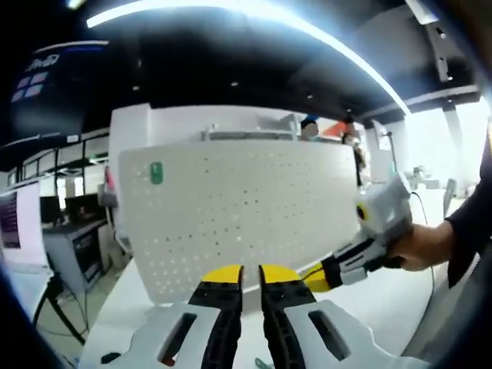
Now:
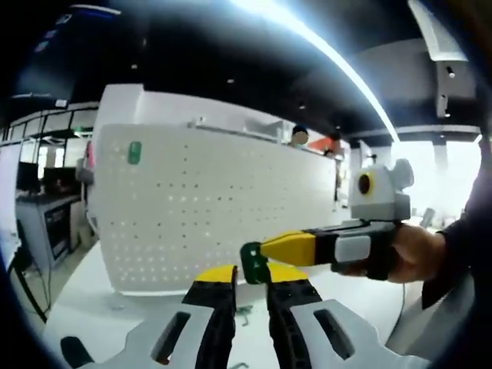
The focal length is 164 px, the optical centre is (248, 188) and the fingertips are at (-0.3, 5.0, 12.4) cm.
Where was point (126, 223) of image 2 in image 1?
[159, 239]
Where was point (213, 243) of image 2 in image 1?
[246, 246]
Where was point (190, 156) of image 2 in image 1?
[211, 167]
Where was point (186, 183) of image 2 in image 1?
[211, 193]
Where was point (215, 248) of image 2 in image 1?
[249, 251]
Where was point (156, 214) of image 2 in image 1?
[186, 227]
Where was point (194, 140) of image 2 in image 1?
[212, 151]
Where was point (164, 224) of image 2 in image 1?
[196, 234]
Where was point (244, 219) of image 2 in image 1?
[272, 218]
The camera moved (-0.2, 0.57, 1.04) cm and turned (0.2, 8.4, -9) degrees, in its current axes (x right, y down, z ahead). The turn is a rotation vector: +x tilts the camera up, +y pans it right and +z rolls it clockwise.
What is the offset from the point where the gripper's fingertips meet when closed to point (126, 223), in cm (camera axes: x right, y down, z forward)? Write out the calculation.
Same point in image 1: (159, 239)
Lens distortion: too large to triangulate
Depth ≈ 24.8 cm
Right of the camera ≈ -23.7 cm
Down from the camera ≈ 6.8 cm
Offset = (right, down, depth) - fingertips = (-23.7, 6.8, 24.8) - (-0.3, 5.0, 12.4) = (-23.4, 1.8, 12.4) cm
Between the fingers? no
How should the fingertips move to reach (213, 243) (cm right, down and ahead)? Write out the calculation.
Same point in image 1: (246, 246)
Lens distortion: small
Without the rotation = (246, 246) rotated by (-0.2, -8.4, 9) degrees = (212, 245)
Disparity in y = 245 - 243 = 2 px, too small to triangulate
Depth ≈ 34.2 cm
Right of the camera ≈ -7.7 cm
Down from the camera ≈ 12.2 cm
Offset = (right, down, depth) - fingertips = (-7.7, 12.2, 34.2) - (-0.3, 5.0, 12.4) = (-7.4, 7.2, 21.8) cm
Between the fingers? no
